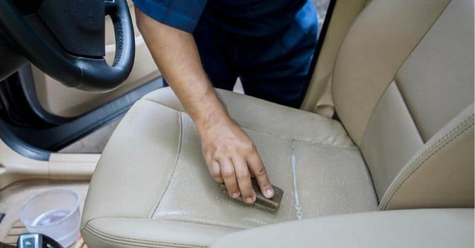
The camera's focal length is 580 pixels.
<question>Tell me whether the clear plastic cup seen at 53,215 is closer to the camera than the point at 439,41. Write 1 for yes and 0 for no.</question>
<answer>0</answer>
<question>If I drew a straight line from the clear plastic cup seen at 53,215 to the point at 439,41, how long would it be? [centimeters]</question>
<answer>85.8 centimeters</answer>
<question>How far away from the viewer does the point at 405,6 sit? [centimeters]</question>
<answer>84.7 centimeters</answer>
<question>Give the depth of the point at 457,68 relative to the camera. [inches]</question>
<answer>30.1 inches</answer>
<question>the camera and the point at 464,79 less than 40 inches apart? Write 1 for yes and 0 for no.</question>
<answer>1</answer>
